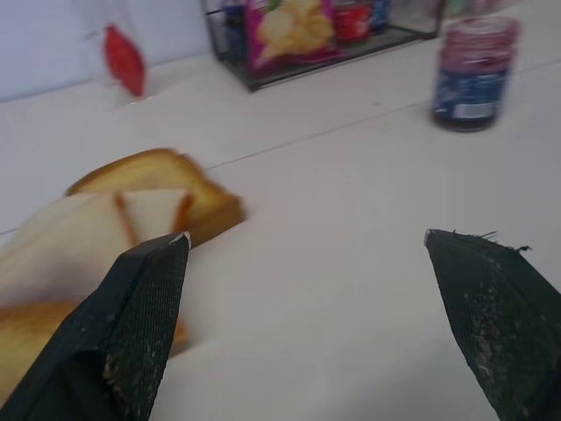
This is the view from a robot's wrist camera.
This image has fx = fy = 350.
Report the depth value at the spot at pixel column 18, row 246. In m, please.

Looks like 0.207 meters.

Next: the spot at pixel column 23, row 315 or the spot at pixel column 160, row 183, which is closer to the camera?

It looks like the spot at pixel column 23, row 315 is nearer.

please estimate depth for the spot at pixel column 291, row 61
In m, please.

Roughly 0.478 meters from the viewpoint.

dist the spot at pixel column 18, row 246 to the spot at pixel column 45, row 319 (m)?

It comes to 0.075 meters.

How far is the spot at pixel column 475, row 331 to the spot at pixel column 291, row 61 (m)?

My estimate is 0.465 meters.

